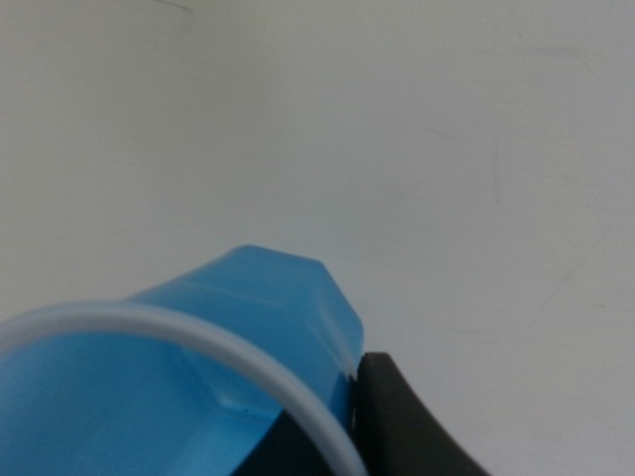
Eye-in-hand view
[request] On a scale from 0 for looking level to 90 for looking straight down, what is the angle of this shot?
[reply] Roughly 81 deg
